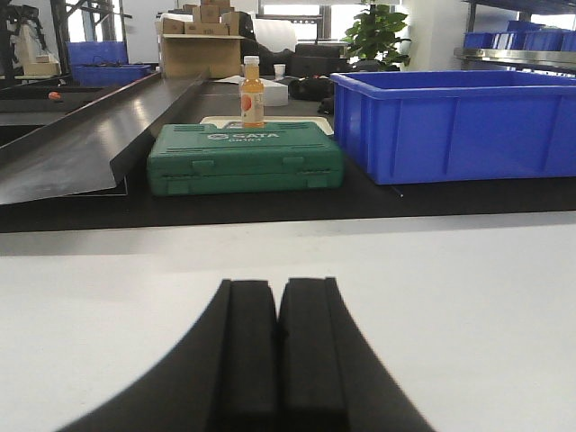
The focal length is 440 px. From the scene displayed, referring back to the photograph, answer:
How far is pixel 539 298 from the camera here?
1.776 ft

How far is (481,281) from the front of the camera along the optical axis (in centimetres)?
58.2

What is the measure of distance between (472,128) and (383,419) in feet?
2.644

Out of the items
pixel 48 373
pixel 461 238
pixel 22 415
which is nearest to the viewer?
pixel 22 415

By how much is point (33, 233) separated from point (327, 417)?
76.4 cm

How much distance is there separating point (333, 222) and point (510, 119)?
365mm

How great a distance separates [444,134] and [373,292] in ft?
1.209

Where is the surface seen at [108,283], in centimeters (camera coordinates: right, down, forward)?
(-22.0, 11.6, 57.5)

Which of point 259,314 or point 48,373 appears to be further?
point 48,373

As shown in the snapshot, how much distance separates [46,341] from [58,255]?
210 millimetres

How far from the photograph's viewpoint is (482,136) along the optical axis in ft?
2.618

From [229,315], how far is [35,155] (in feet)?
3.310

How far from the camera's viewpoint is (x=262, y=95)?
1.219 m

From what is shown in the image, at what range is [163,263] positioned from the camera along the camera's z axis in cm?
62.7

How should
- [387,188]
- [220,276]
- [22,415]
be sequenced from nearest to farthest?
[22,415] < [220,276] < [387,188]

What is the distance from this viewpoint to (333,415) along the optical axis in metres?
0.070

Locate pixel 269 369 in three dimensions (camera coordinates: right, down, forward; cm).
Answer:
(-0.2, 3.2, 8.2)

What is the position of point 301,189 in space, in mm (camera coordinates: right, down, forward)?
(40, -9, 793)

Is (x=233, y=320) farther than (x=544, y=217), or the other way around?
(x=544, y=217)

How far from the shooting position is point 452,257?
643mm

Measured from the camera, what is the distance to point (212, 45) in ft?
8.675

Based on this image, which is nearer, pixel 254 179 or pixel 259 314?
pixel 259 314

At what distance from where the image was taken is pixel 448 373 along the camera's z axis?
42.2cm
